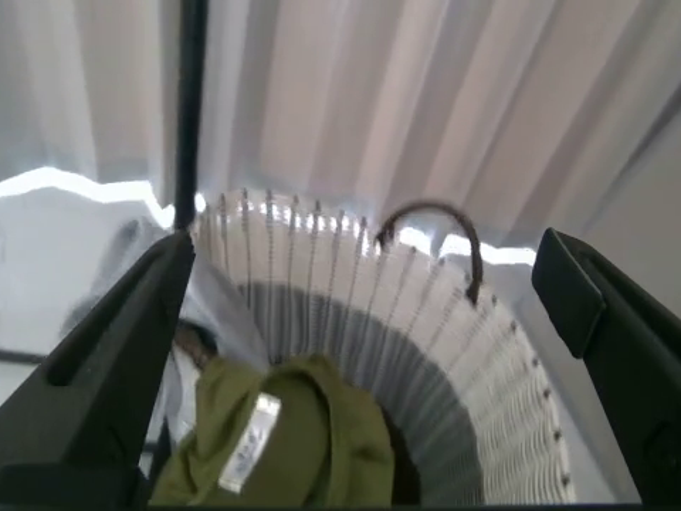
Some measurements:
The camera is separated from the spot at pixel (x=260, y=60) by 40.1 in.
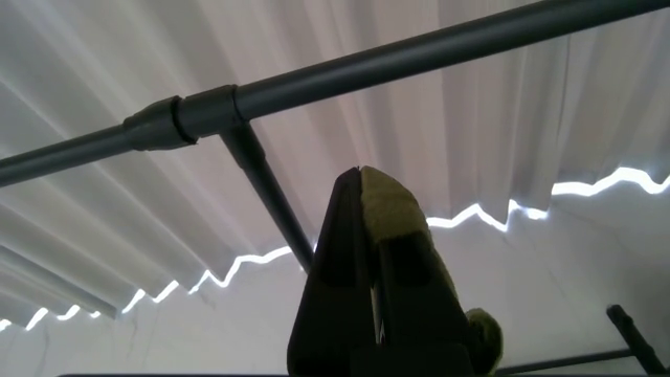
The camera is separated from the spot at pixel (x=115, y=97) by 35.2 in.
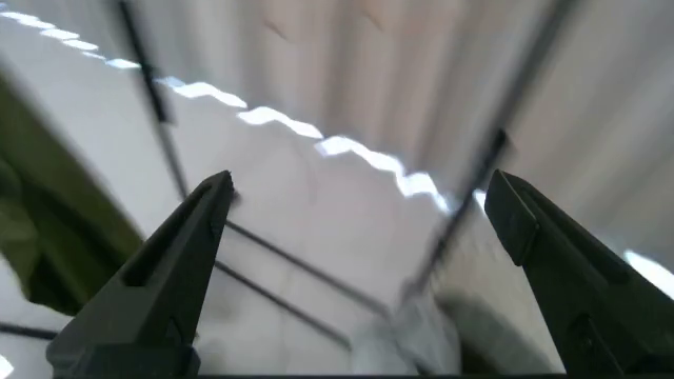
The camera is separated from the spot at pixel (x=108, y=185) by 49.6 in.
